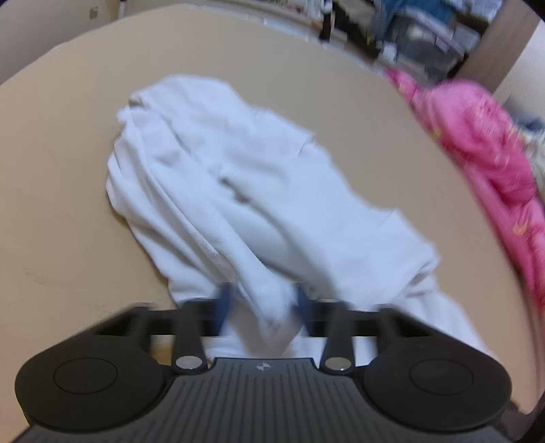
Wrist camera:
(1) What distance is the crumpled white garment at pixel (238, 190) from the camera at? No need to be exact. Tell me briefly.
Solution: About 22 centimetres.
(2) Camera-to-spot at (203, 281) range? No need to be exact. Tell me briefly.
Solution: About 18 centimetres.
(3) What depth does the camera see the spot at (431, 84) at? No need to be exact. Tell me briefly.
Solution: Close to 147 centimetres.
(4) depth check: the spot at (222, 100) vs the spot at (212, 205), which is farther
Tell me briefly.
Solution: The spot at (222, 100) is farther.
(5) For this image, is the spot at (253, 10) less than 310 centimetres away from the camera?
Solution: Yes
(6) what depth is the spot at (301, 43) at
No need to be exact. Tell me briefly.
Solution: About 86 centimetres.
